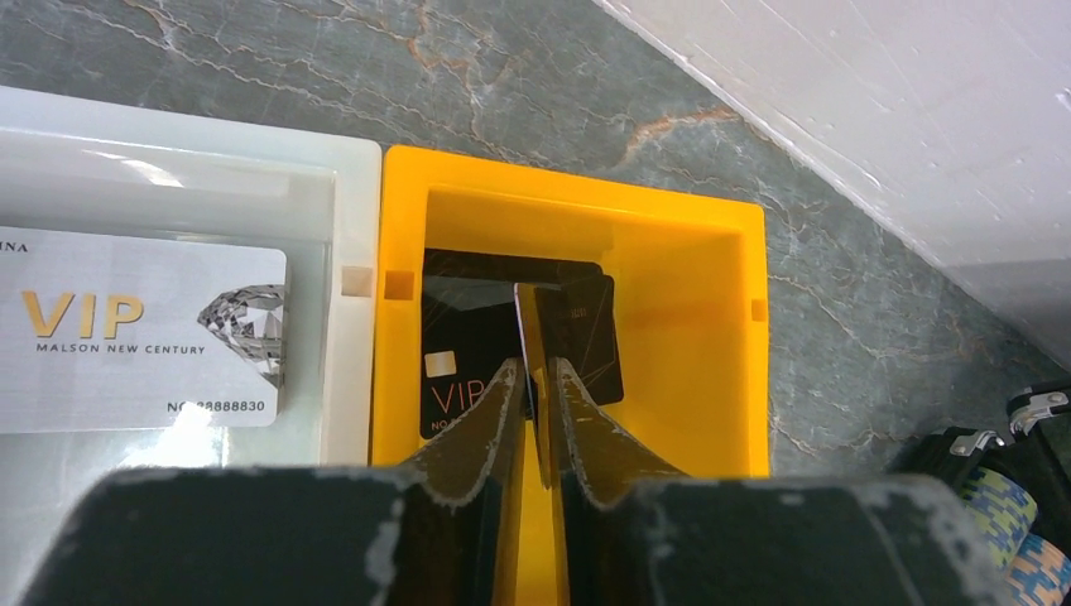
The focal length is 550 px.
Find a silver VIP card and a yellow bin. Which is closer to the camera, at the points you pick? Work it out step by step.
Silver VIP card: at (143, 318), depth ≈ 15.3 cm
Yellow bin: at (678, 243), depth ≈ 18.4 cm
Compare the depths: 15.3 < 18.4
Closer to the camera: silver VIP card
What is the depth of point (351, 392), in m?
0.124
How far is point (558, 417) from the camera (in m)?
0.103
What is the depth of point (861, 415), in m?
0.293
